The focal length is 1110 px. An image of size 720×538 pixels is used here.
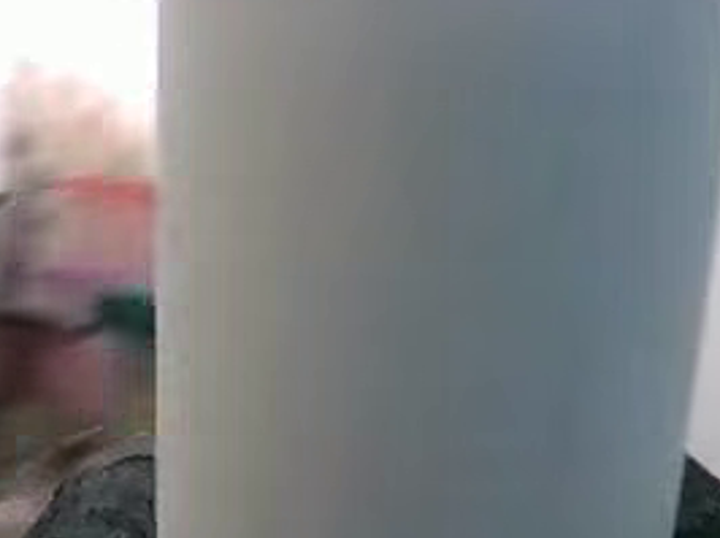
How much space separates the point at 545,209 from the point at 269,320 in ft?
0.051

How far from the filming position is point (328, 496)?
2.32 inches

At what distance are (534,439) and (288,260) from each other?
1.6 cm

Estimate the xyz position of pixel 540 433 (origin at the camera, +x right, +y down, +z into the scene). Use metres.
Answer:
(0.009, 0.009, 0.059)

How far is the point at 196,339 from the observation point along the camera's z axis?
0.063 meters

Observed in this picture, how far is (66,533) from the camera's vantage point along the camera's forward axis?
7.2 centimetres

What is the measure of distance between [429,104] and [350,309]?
11mm

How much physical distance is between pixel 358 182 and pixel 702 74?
2.0cm

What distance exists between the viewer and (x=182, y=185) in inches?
2.50

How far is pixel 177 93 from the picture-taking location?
0.064 meters

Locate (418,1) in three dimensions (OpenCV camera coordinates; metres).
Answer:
(0.003, -0.013, 0.057)

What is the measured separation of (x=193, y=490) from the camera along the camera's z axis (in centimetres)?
6.3

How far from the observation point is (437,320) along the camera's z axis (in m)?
0.058

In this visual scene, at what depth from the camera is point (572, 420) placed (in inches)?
2.34

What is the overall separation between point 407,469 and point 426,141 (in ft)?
0.056

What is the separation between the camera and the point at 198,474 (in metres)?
0.063

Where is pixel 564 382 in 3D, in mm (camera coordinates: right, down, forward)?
(11, 6, 59)

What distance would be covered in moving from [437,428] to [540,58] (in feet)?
0.064
